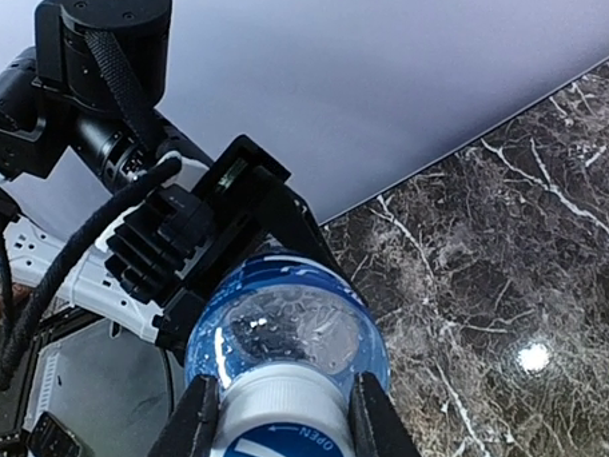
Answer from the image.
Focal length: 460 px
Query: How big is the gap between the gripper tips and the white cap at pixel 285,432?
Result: 1.9 cm
